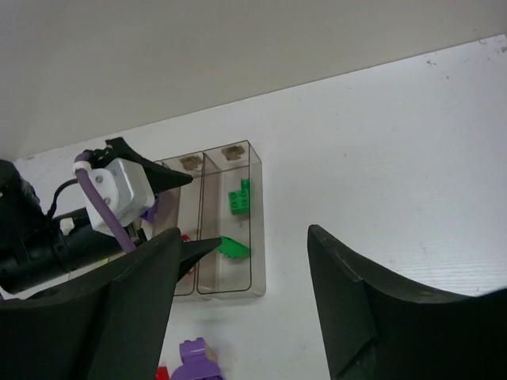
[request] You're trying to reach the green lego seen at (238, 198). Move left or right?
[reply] left
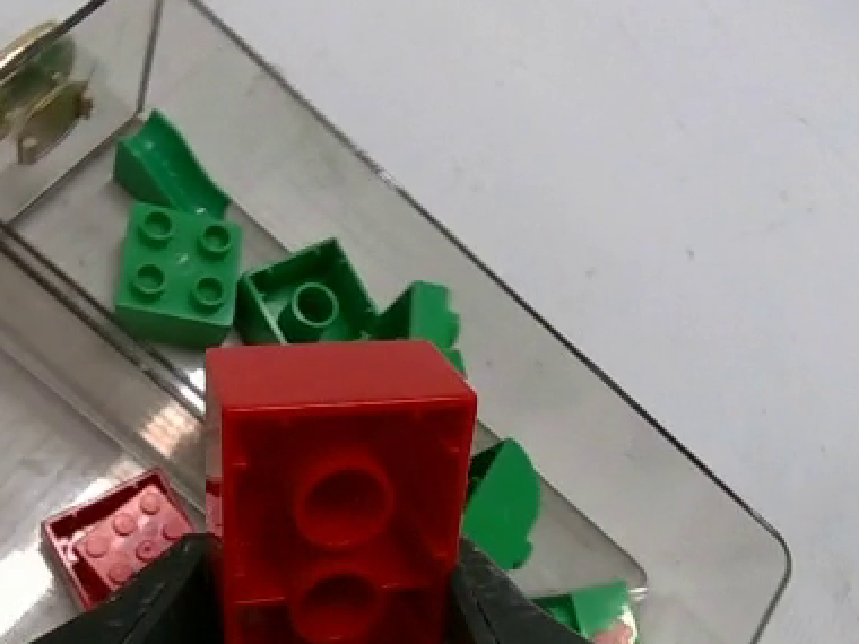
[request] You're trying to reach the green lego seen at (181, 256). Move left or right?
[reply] left
